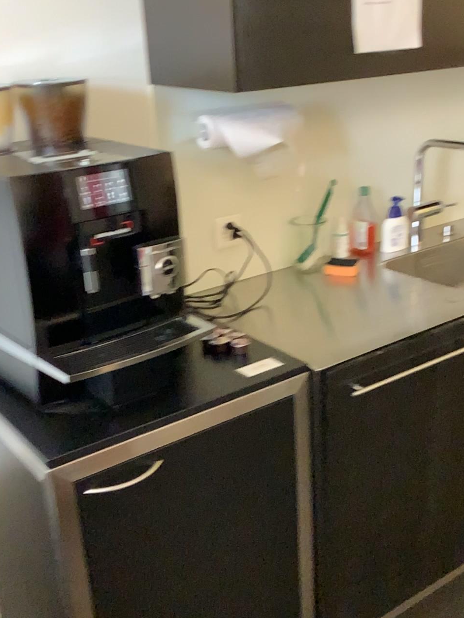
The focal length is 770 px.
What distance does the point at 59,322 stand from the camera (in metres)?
1.41

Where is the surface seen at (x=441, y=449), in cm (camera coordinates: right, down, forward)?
(54, 36, 196)

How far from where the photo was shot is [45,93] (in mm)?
1560

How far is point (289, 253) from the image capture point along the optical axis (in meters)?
2.29

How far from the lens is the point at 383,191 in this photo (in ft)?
8.05

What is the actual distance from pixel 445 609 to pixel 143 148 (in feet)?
4.93

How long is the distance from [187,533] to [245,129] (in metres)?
0.97

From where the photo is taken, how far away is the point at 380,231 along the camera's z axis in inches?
94.7

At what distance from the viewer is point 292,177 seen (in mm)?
2227

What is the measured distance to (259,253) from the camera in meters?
2.23

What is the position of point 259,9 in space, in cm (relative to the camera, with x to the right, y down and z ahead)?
(6, -61, 160)

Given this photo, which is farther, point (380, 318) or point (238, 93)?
point (238, 93)

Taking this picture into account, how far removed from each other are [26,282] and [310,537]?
87 cm

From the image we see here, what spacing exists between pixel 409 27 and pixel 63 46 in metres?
0.81

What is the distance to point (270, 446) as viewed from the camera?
1619 mm

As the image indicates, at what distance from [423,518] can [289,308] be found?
2.18 ft

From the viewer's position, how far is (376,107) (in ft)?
7.72

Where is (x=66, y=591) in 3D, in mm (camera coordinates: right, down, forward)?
(-308, 529, 1441)

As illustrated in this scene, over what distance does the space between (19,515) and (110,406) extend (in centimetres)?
59
